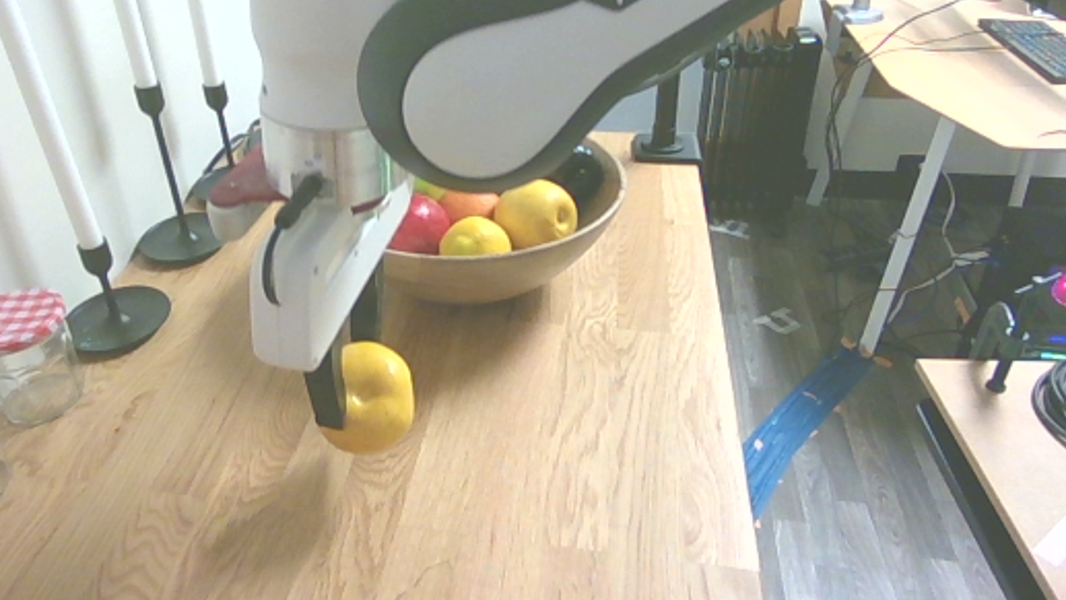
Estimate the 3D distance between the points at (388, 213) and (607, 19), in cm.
26.5
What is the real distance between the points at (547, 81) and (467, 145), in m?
0.041
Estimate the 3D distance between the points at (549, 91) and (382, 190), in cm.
16.3
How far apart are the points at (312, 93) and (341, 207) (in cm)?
7.0
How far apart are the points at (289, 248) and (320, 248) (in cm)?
1.7
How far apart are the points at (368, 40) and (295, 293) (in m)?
0.136
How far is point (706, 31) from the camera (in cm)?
32.3
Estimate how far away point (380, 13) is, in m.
0.415
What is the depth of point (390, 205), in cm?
55.6
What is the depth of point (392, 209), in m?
0.563
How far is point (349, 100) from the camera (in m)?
0.433
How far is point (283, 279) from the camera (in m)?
0.425
